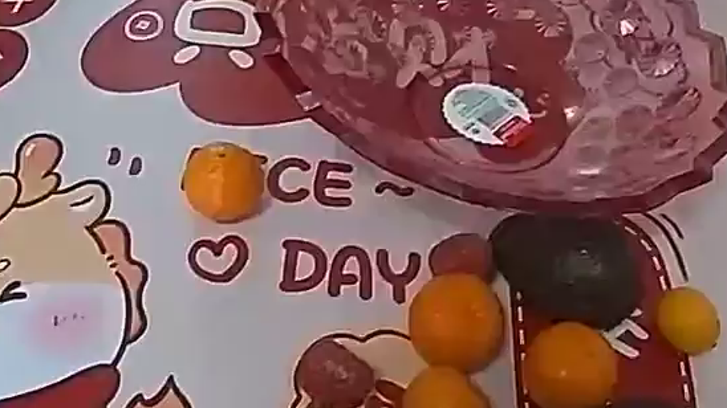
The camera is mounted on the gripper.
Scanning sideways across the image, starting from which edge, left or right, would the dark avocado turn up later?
left
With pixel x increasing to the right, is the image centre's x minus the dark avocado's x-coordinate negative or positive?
negative
